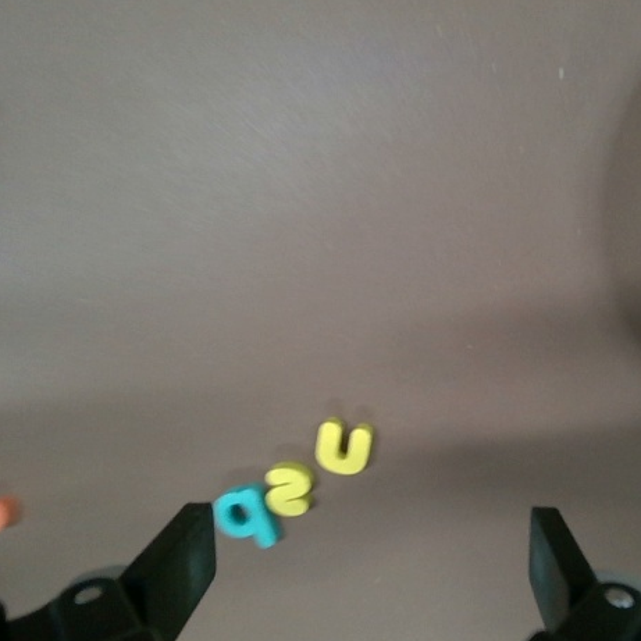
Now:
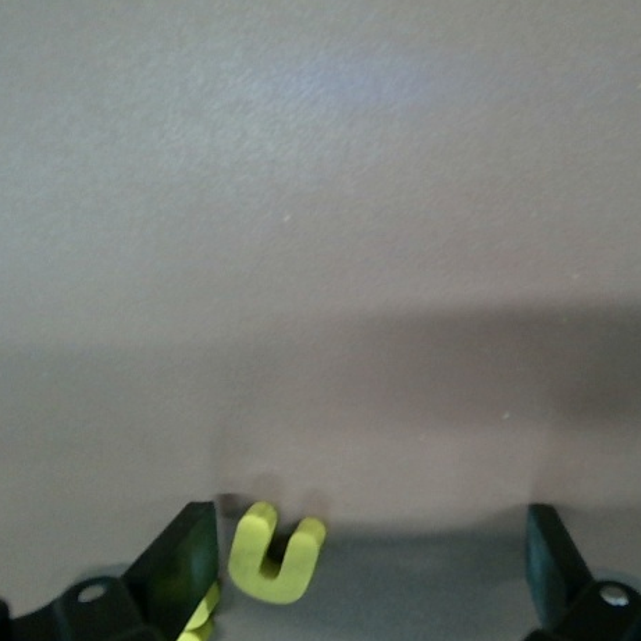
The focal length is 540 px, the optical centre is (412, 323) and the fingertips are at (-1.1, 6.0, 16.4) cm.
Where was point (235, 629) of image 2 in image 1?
[324, 498]
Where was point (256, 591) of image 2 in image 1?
[335, 467]
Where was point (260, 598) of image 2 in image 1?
[338, 471]
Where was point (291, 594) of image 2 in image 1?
[356, 466]
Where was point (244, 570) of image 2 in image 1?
[327, 455]
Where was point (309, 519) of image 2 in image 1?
[361, 423]
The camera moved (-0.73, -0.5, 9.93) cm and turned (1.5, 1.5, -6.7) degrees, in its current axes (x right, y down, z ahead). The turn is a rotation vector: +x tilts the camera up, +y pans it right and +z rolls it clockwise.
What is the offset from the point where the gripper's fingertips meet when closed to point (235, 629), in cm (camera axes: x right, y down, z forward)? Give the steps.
Same point in image 1: (324, 498)
Lens distortion: small
Corrected for the turn = (324, 498) rotated by (-1.5, -1.5, 6.7) degrees = (288, 502)
Disparity in y = 502 - 629 = -127 px
Pixels from centre = 502 - 323 = 179 px
Depth = (focal length * move down - pixels from centre * move ahead) / disparity = (540 * (-0.5) - 179 * 9.93) / (-127) = (-270 - 1777.47) / (-127) = -2047.47 / (-127) = 16.1 cm
Right of the camera = (x - centre x) * depth / focal length = (235 - 412) * 16.1 / 540 = -5.3 cm
Down from the camera = (y - centre y) * depth / focal length = (629 - 323) * 16.1 / 540 = 9.1 cm
Offset = (right, down, depth) - fingertips = (-5.3, 9.1, 16.1) - (-1.1, 6.0, 16.4) = (-4.2, 3.1, -0.3) cm
If I closed now, would that point be between the fingertips? no
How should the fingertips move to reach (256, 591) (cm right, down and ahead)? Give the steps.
Same point in image 1: (335, 467)
Lens distortion: small
Corrected for the turn = (335, 467) rotated by (-1.5, -1.5, 6.7) degrees = (303, 472)
Disparity in y = 472 - 591 = -119 px
Pixels from centre = 472 - 323 = 149 px
Depth = (focal length * move down - pixels from centre * move ahead) / disparity = (540 * (-0.5) - 149 * 9.93) / (-119) = (-270 - 1479.57) / (-119) = -1749.57 / (-119) = 14.7 cm
Right of the camera = (x - centre x) * depth / focal length = (256 - 412) * 14.7 / 540 = -4.2 cm
Down from the camera = (y - centre y) * depth / focal length = (591 - 323) * 14.7 / 540 = 7.3 cm
Offset = (right, down, depth) - fingertips = (-4.2, 7.3, 14.7) - (-1.1, 6.0, 16.4) = (-3.1, 1.3, -1.7) cm
If I closed now, would that point be between the fingertips? maybe
